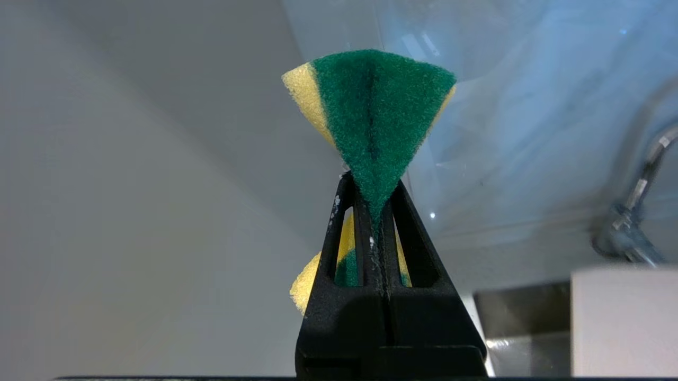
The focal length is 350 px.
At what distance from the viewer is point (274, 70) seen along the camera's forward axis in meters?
0.463

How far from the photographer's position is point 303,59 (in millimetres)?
447

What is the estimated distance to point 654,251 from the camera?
0.545m

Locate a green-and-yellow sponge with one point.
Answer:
(370,111)

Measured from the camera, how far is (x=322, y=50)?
44.1cm
